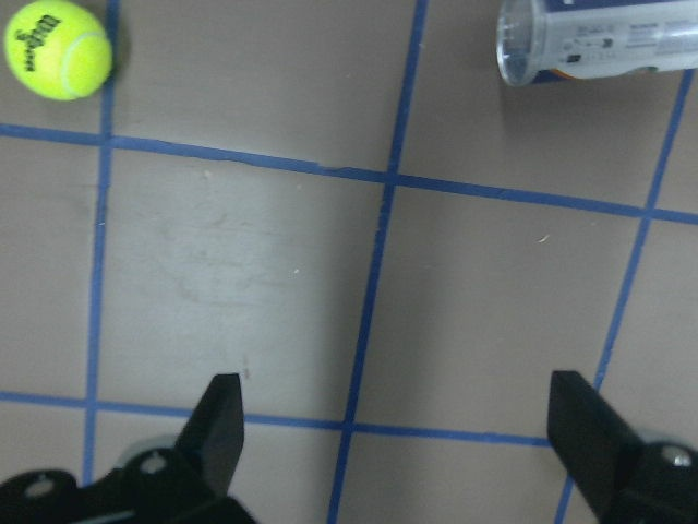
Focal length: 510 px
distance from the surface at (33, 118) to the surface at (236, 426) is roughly 38.9 cm
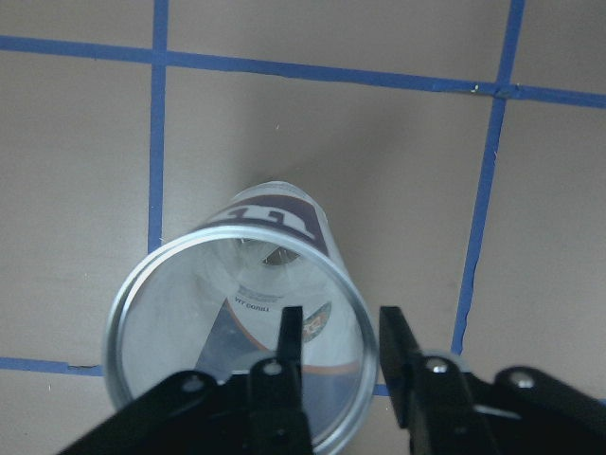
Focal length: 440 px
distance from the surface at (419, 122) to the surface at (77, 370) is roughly 32.1 cm
